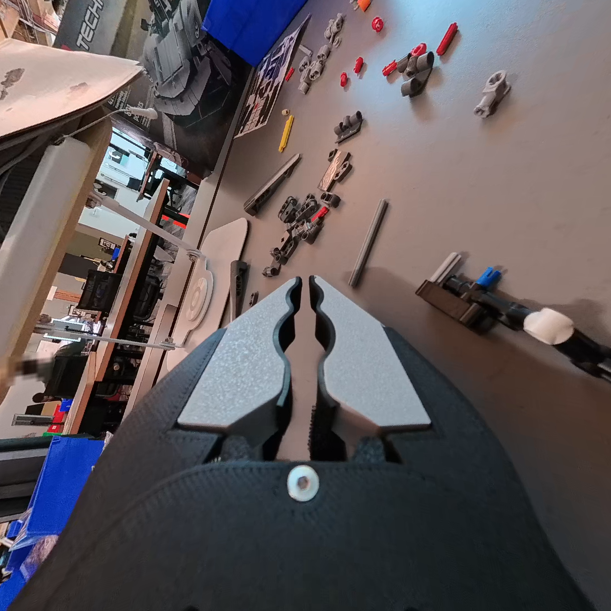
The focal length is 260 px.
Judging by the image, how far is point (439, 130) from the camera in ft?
0.465

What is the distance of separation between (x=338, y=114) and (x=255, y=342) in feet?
0.764

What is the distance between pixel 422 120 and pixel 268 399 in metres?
0.179

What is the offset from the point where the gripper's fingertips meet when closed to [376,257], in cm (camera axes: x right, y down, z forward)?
(4.2, -1.3, -0.1)

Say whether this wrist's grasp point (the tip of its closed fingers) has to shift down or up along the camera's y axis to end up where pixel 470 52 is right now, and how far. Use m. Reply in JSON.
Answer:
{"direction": "up", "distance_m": 0.122}

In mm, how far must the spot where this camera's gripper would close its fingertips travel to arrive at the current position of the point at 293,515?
119

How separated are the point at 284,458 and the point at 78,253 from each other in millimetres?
5624

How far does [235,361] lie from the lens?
8.1cm

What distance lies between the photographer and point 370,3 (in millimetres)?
235

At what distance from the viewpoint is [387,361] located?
81 millimetres

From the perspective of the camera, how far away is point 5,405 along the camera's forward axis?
3390mm

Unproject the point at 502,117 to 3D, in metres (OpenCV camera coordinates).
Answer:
(0.090, -0.086, 0.117)

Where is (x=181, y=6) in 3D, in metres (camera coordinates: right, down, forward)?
(-0.217, -0.522, 0.447)

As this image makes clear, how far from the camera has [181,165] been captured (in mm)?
555

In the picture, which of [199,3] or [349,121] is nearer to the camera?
[349,121]

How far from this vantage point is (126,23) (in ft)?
1.365

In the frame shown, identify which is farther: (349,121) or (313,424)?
(349,121)

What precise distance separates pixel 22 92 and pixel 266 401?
0.413 metres

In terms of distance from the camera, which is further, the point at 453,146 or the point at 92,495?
the point at 453,146

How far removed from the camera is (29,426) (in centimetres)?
294.7

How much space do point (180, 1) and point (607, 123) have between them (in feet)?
2.188

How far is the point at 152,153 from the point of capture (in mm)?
3846

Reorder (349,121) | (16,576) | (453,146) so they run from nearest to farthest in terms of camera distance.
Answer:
(453,146) < (349,121) < (16,576)

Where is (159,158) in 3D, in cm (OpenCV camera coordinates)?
(-220.8, -223.7, 388.8)

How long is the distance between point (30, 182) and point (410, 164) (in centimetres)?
32.0

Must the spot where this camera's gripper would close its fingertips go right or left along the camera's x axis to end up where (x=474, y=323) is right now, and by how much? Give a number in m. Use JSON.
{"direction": "right", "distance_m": 0.062}

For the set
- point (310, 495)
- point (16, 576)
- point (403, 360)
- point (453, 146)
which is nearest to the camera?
point (310, 495)
